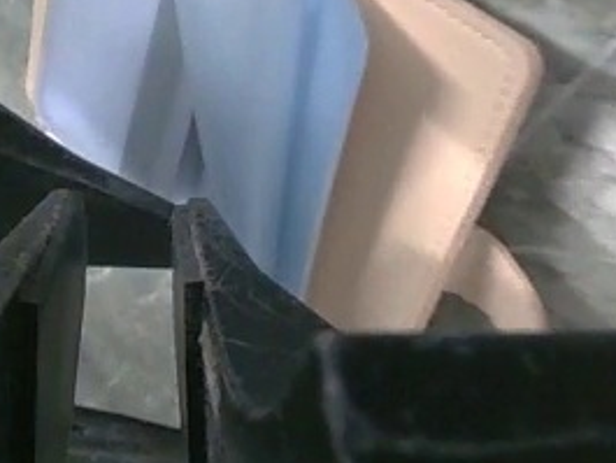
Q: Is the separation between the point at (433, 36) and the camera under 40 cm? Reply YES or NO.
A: YES.
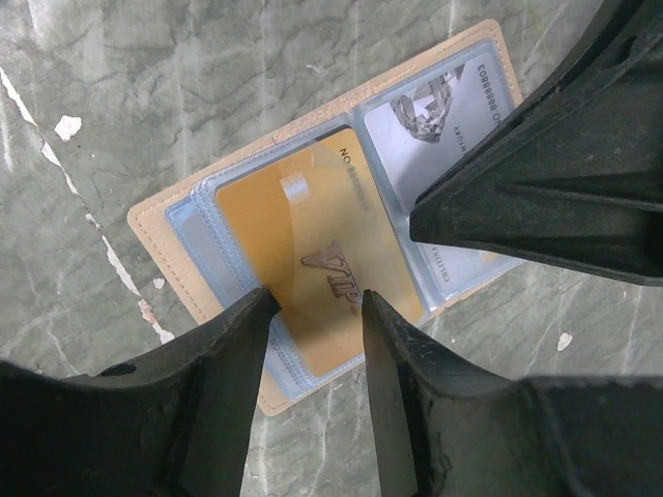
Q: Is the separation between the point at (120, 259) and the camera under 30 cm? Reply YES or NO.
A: YES.
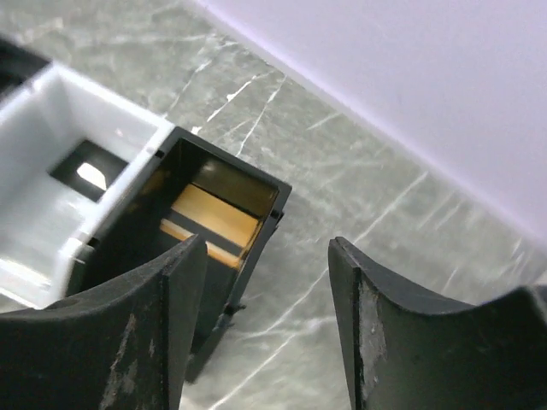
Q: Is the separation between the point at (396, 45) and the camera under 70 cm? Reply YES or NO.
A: YES.
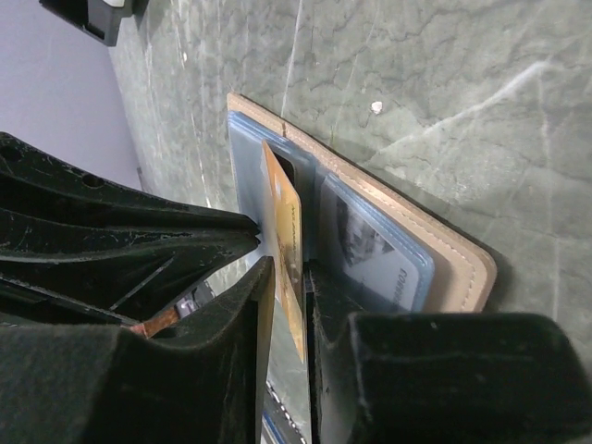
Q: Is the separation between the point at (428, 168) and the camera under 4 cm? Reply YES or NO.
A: NO.
